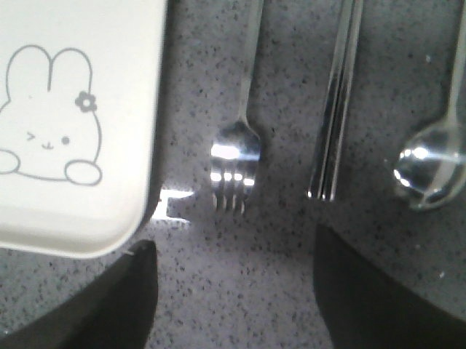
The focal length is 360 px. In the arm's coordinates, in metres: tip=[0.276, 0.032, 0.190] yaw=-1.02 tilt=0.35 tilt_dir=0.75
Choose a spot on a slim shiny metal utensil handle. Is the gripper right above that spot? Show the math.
Slim shiny metal utensil handle: at (253, 29)
Spot straight below the gripper: (248, 221)
Offset right in the image ≈ 0.004 m
Offset up in the image ≈ 0.102 m
Image right, in the arm's axes = (cos(yaw), sin(yaw)) = (cos(-1.02), sin(-1.02)) = (0.523, -0.852)
Image up, in the arm's axes = (-sin(yaw), cos(yaw)) = (0.852, 0.523)
Move = offset right × image right + offset up × image up = 0.004 × (0.523, -0.852) + 0.102 × (0.852, 0.523) = (0.089, 0.050) m
Goal = tip + move = (0.276, 0.032) + (0.089, 0.050) = (0.365, 0.082) m
Distance to move = √(0.089² + 0.050²) = 0.102 m
Lined up (within 0.02 m)? 0.102 ≥ 0.02, so no
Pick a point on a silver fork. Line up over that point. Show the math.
Silver fork: at (235, 150)
Spot straight below the gripper: (248, 221)
Offset right in the image ≈ -0.006 m
Offset up in the image ≈ 0.038 m
Image right, in the arm's axes = (cos(yaw), sin(yaw)) = (cos(-1.02), sin(-1.02)) = (0.523, -0.852)
Image up, in the arm's axes = (-sin(yaw), cos(yaw)) = (0.852, 0.523)
Move = offset right × image right + offset up × image up = -0.006 × (0.523, -0.852) + 0.038 × (0.852, 0.523) = (0.029, 0.025) m
Goal = tip + move = (0.276, 0.032) + (0.029, 0.025) = (0.305, 0.057) m
Distance to move = √(0.029² + 0.025²) = 0.038 m
Lined up before moving (within 0.02 m)? 0.038 ≥ 0.02, so no
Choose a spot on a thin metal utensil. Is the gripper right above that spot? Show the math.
Thin metal utensil: at (328, 155)
Spot straight below the gripper: (248, 221)
Offset right in the image ≈ 0.043 m
Offset up in the image ≈ 0.035 m
Image right, in the arm's axes = (cos(yaw), sin(yaw)) = (cos(-1.02), sin(-1.02)) = (0.523, -0.852)
Image up, in the arm's axes = (-sin(yaw), cos(yaw)) = (0.852, 0.523)
Move = offset right × image right + offset up × image up = 0.043 × (0.523, -0.852) + 0.035 × (0.852, 0.523) = (0.052, -0.018) m
Goal = tip + move = (0.276, 0.032) + (0.052, -0.018) = (0.328, 0.014) m
Distance to move = √(0.052² + (-0.018)²) = 0.055 m
Lined up (within 0.02 m)? 0.055 ≥ 0.02, so no
